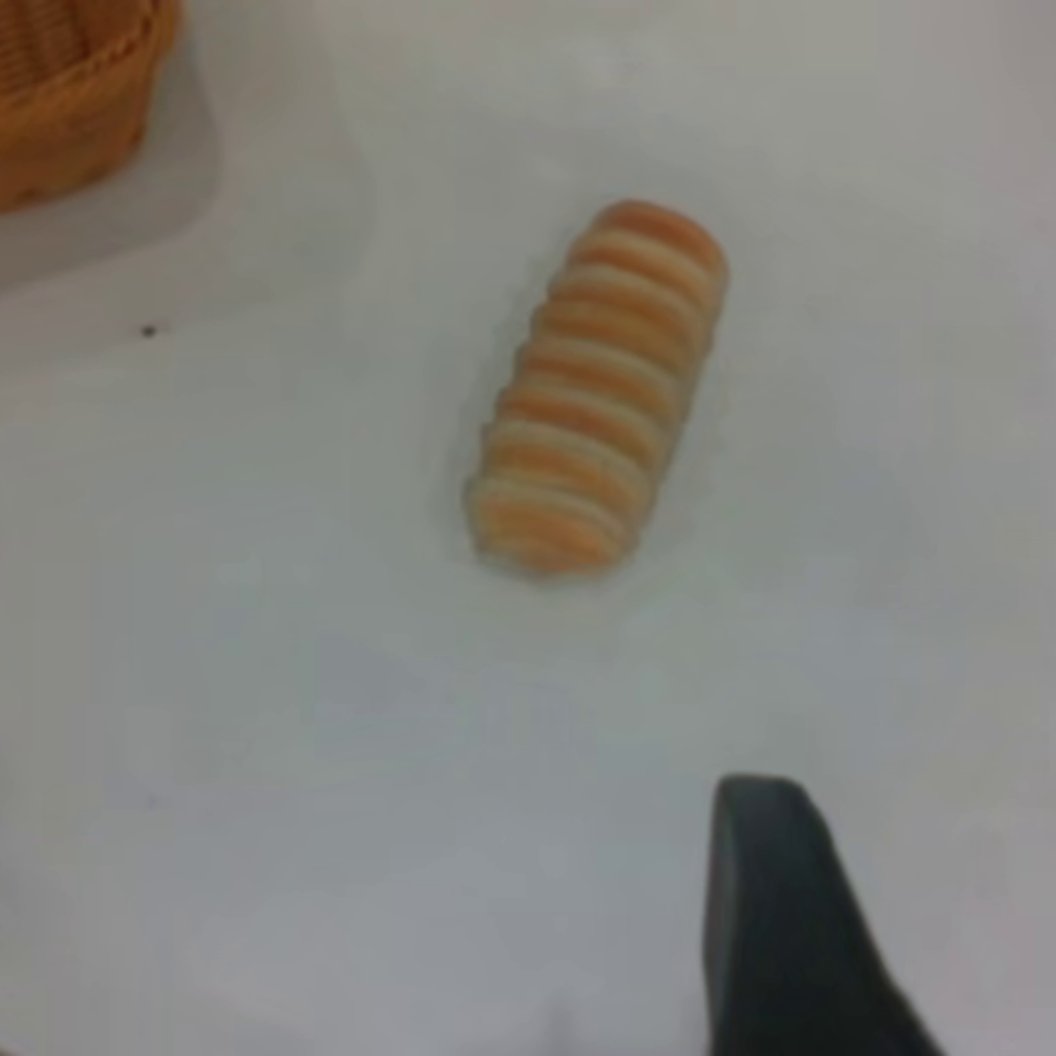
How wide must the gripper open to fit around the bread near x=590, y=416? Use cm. 6.1
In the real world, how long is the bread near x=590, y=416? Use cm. 14.1
